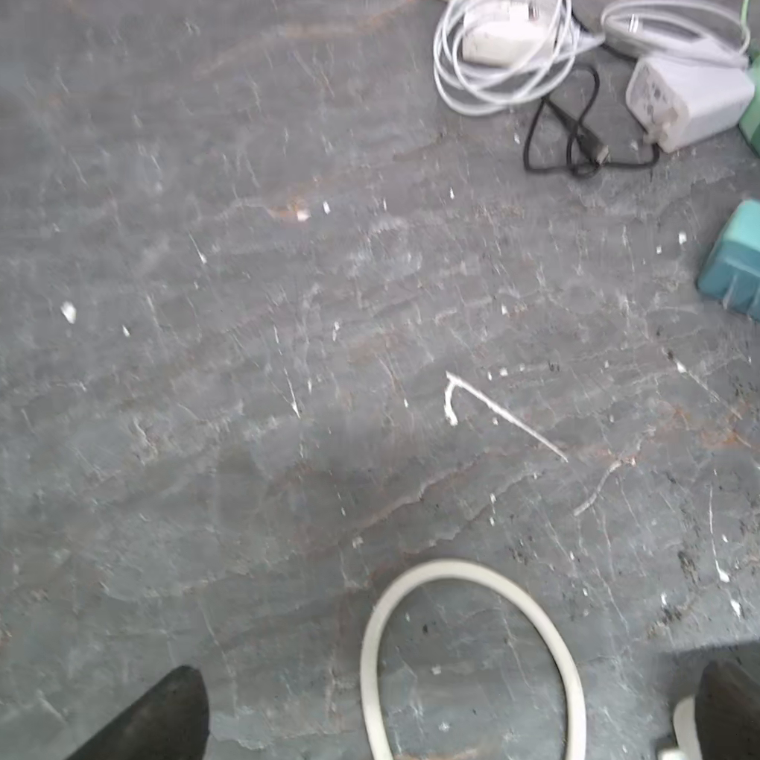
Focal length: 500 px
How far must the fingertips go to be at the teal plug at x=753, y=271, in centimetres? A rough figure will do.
Estimated at 24 centimetres.

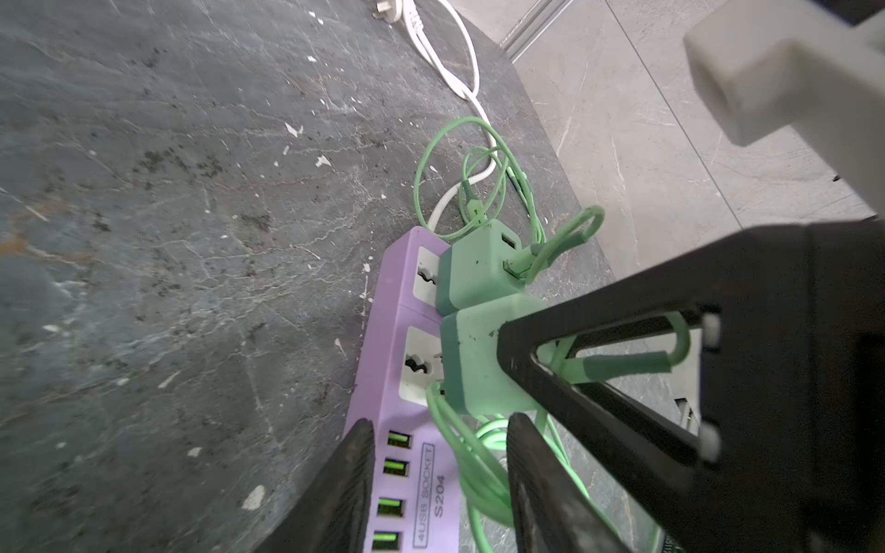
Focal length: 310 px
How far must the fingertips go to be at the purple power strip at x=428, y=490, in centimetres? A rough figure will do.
Estimated at 6 centimetres.

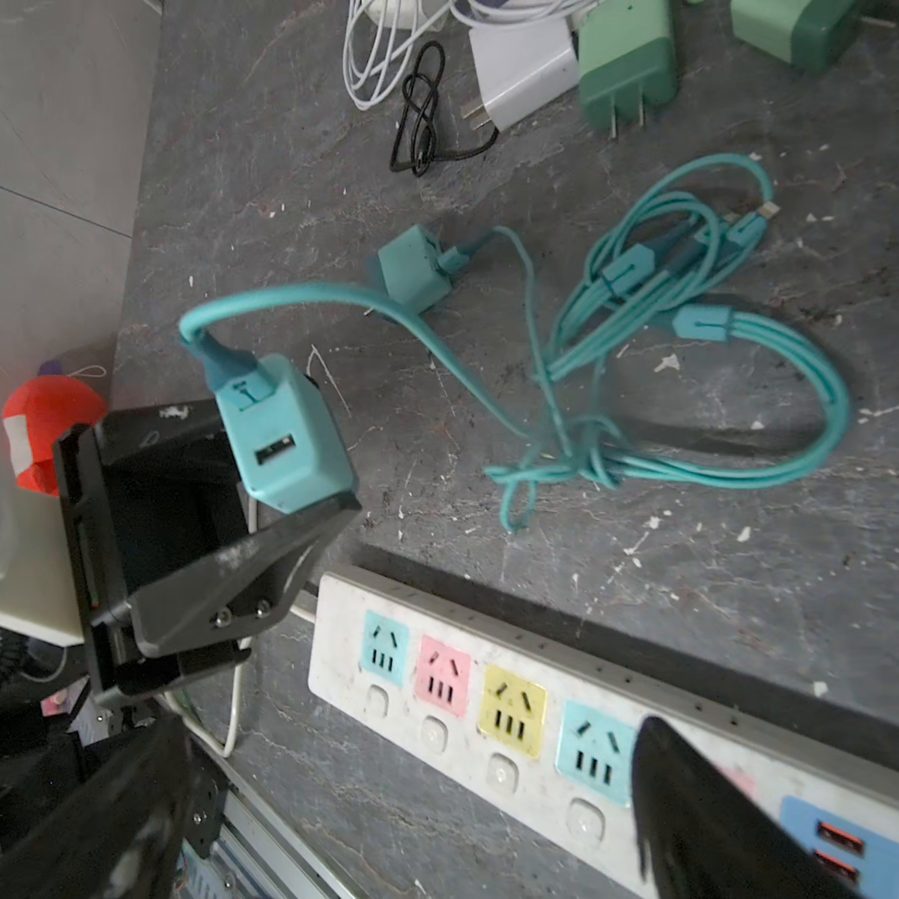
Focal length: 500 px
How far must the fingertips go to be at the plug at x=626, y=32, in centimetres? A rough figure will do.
Estimated at 29 centimetres.

